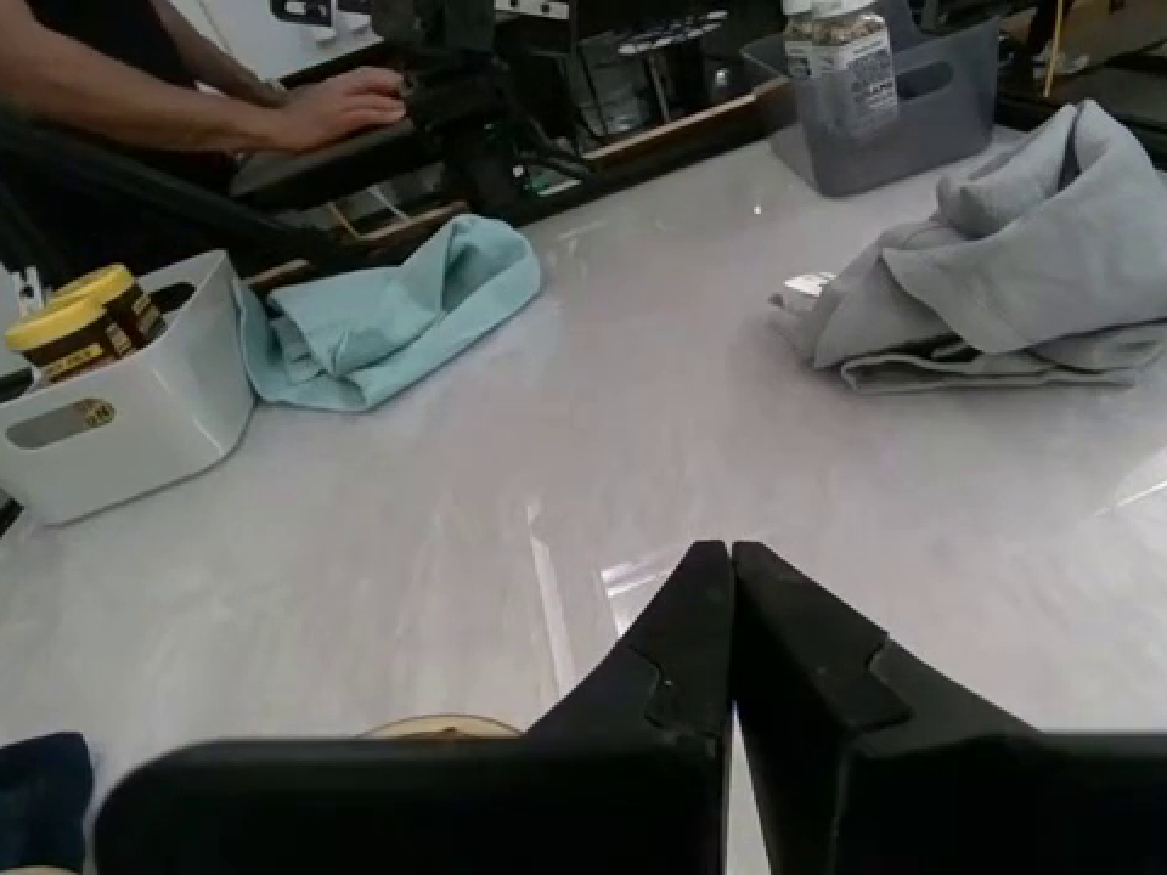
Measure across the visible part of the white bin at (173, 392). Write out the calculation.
Real size ≈ 16.9 cm
Edge pixels: (7, 490), (238, 329)
Size in pixels = √((238 - 7)² + (490 - 329)²) = 282 px
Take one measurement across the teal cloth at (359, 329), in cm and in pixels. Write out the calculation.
Real size ≈ 22.1 cm
Edge pixels: (247, 365), (537, 274)
Size in pixels = √((537 - 247)² + (365 - 274)²) = 304 px
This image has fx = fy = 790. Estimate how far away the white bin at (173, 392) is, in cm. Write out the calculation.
Depth = focal length · real size / size in pixels = 790 · 16.9 / 282 = 47.3 cm
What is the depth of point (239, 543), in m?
0.40
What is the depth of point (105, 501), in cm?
47.4
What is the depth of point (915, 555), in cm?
27.0
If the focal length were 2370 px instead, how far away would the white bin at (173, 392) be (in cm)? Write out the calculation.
Depth = focal length · real size / size in pixels = 2370 · 16.9 / 282 = 142.0 cm
